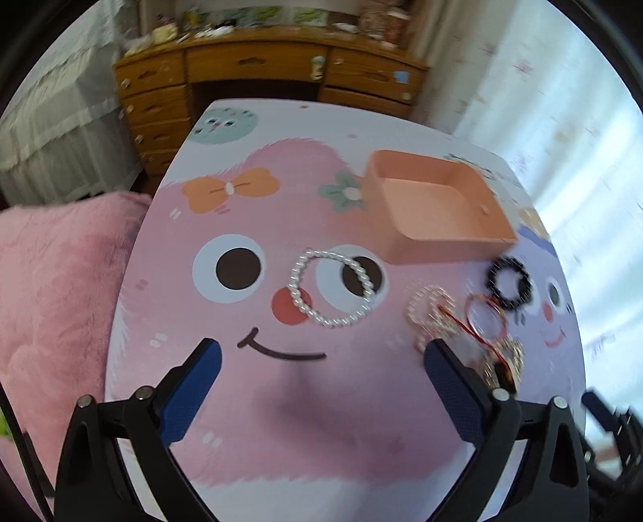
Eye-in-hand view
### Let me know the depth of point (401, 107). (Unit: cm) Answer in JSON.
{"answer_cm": 73.0}

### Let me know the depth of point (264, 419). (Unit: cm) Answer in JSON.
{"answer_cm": 15.9}

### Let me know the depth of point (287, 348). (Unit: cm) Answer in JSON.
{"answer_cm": 18.7}

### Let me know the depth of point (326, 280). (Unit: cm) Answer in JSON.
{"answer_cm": 21.9}

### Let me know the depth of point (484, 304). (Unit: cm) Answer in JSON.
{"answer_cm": 23.4}

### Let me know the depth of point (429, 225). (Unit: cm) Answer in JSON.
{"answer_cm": 26.8}

